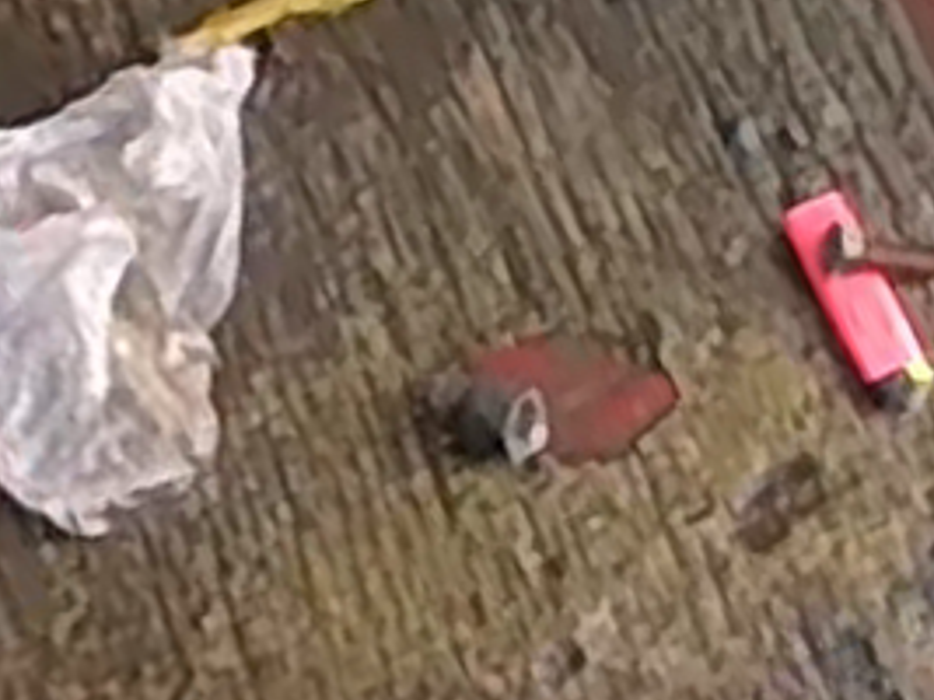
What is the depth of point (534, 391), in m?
0.78
